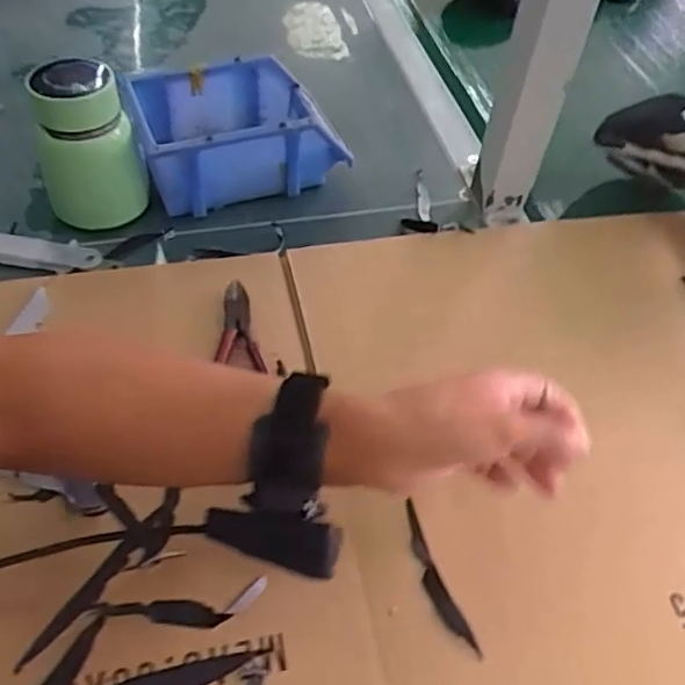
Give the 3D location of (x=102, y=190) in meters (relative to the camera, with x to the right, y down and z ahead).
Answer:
(-0.196, -0.124, 0.555)

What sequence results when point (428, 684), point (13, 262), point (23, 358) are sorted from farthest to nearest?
point (13, 262), point (428, 684), point (23, 358)

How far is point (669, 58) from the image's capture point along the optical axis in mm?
889

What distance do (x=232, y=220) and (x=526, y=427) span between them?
1.128ft

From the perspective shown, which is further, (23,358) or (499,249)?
(499,249)

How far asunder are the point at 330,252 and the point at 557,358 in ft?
0.69

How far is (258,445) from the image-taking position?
1.132ft

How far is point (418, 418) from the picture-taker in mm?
341

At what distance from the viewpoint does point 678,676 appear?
37.4 cm

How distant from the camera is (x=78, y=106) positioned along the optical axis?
501 millimetres

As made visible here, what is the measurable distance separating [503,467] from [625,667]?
12.5cm

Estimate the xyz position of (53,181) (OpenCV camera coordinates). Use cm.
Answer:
(-23.5, -13.1, 55.2)

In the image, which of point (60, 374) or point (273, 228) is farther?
point (273, 228)

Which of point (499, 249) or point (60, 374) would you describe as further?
point (499, 249)

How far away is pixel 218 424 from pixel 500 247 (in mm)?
330

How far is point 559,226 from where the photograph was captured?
0.59m

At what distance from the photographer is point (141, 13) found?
811 millimetres

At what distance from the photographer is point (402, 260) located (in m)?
0.57

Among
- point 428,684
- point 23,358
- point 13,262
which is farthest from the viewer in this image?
point 13,262

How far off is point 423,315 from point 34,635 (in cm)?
35.9

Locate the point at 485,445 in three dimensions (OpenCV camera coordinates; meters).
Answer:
(0.073, 0.052, 0.345)

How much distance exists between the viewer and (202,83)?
2.037ft

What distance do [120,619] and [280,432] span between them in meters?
0.15
